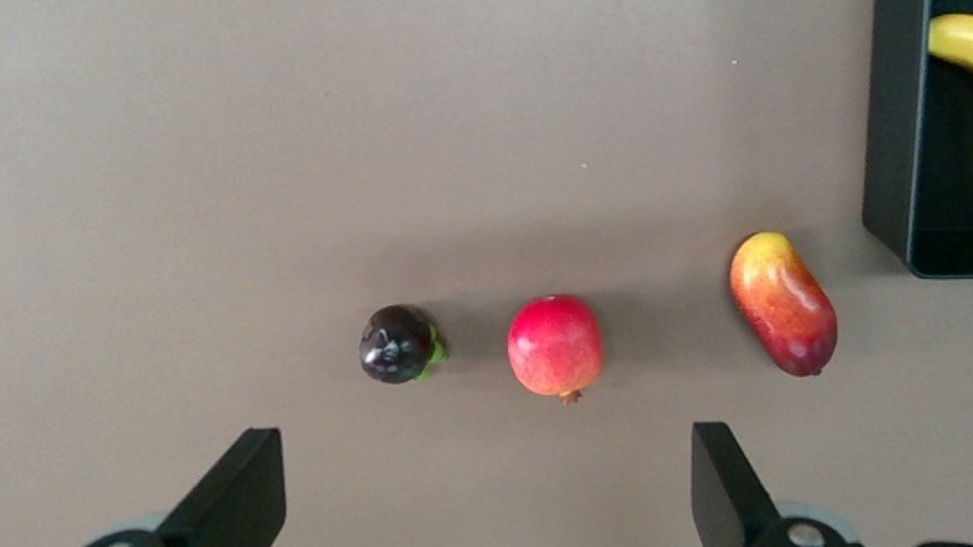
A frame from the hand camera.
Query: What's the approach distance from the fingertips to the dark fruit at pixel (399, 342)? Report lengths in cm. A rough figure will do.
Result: About 38 centimetres along the axis.
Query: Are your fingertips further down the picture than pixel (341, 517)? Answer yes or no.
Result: No.
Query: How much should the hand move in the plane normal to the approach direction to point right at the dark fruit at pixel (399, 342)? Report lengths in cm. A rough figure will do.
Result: Move 10 centimetres left and 10 centimetres down.
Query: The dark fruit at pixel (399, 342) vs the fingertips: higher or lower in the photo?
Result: In the photo, the dark fruit at pixel (399, 342) appears higher than the fingertips.
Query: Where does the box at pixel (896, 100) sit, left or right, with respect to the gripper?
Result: I'm going with right.
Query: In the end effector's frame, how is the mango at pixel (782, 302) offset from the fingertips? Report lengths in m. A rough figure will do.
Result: Shift 0.20 metres right, 0.07 metres down and 0.36 metres forward.
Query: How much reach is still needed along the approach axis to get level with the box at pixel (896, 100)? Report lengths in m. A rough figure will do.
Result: 0.34 metres or so.
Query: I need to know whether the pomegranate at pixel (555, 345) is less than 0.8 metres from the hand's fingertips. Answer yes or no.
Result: yes
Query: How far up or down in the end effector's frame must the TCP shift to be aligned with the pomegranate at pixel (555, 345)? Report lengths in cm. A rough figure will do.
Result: It's 10 centimetres down in the gripper's frame.
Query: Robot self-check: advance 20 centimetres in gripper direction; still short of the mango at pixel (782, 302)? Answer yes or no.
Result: yes
